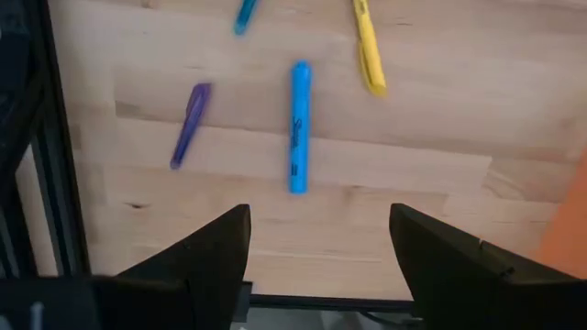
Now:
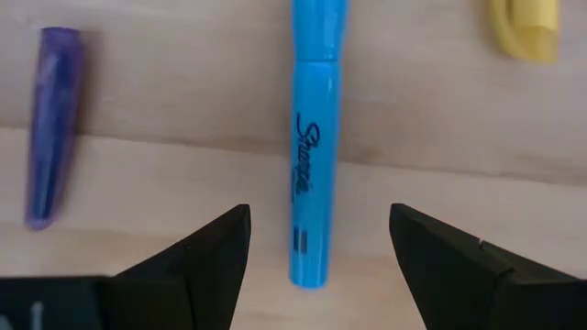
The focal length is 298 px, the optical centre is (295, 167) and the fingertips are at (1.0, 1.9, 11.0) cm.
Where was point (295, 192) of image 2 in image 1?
[292, 148]
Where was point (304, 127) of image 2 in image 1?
[295, 120]
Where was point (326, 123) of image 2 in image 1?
[304, 119]
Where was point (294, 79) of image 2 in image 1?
[292, 103]
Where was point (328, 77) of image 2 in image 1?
[305, 101]
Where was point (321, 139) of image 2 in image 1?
[302, 125]
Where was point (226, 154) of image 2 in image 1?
[261, 134]
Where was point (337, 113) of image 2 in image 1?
[307, 115]
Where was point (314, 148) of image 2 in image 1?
[300, 129]
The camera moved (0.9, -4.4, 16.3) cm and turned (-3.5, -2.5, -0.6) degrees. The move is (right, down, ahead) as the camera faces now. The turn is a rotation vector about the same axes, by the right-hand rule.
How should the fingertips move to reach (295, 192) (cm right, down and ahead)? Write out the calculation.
Same point in image 1: (292, 148)
Lens distortion: small
Without the rotation = (292, 148) rotated by (3.5, 2.5, 0.6) degrees = (305, 130)
Disparity in y = 130 - 192 = -62 px
Pixels from centre = 130 - 167 = -37 px
Depth = (focal length * move down - pixels from centre * move ahead) / disparity = (298 * (-4.4) - (-37) * 16.3) / (-62) = (-1311.2 - (-603.1)) / (-62) = -708.1 / (-62) = 11.4 cm
Right of the camera = (x - centre x) * depth / focal length = (295 - 295) * 11.4 / 298 = 0.0 cm
Down from the camera = (y - centre y) * depth / focal length = (192 - 167) * 11.4 / 298 = 1.0 cm
Offset = (right, down, depth) - fingertips = (0.0, 1.0, 11.4) - (1.0, 1.9, 11.0) = (-1.0, -0.9, 0.4) cm
If I closed now, would that point be between the fingertips? maybe
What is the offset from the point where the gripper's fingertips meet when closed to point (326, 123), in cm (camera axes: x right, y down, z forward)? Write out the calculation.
Same point in image 1: (304, 119)
Lens distortion: small
Without the rotation = (304, 119) rotated by (3.5, 2.5, 0.6) degrees = (318, 100)
Disparity in y = 100 - 123 = -23 px
Pixels from centre = 100 - 167 = -67 px
Depth = (focal length * move down - pixels from centre * move ahead) / disparity = (298 * (-4.4) - (-67) * 16.3) / (-23) = (-1311.2 - (-1092.1)) / (-23) = -219.1 / (-23) = 9.5 cm
Right of the camera = (x - centre x) * depth / focal length = (326 - 295) * 9.5 / 298 = 1.0 cm
Down from the camera = (y - centre y) * depth / focal length = (123 - 167) * 9.5 / 298 = -1.4 cm
Offset = (right, down, depth) - fingertips = (1.0, -1.4, 9.5) - (1.0, 1.9, 11.0) = (0.0, -3.3, -1.5) cm
If I closed now, would that point be between the fingertips? no
